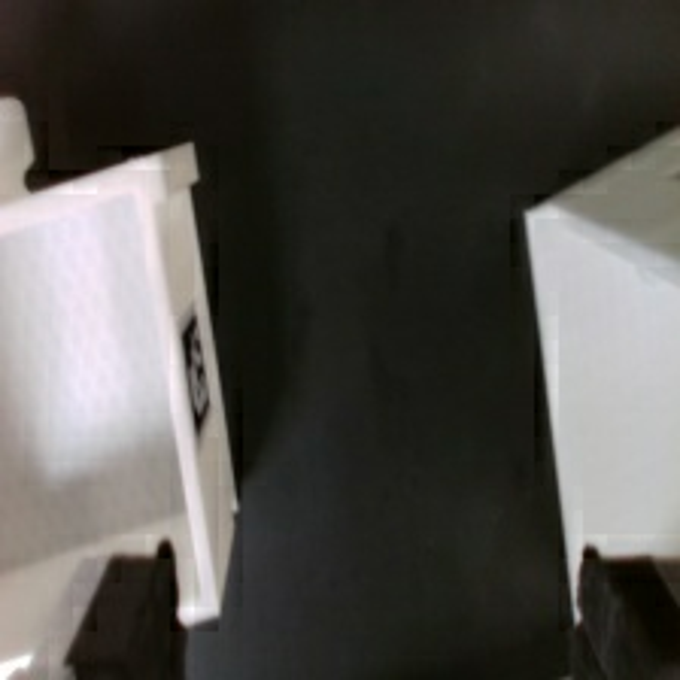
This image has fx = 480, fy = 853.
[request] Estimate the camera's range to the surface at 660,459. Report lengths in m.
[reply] 0.211 meters
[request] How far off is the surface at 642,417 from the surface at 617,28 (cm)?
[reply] 9.2 centimeters
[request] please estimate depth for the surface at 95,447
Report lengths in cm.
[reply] 19.1 centimeters
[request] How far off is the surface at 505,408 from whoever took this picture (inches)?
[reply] 8.0 inches
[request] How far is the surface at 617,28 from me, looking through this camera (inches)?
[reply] 7.3 inches
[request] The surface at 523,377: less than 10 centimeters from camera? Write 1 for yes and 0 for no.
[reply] 0
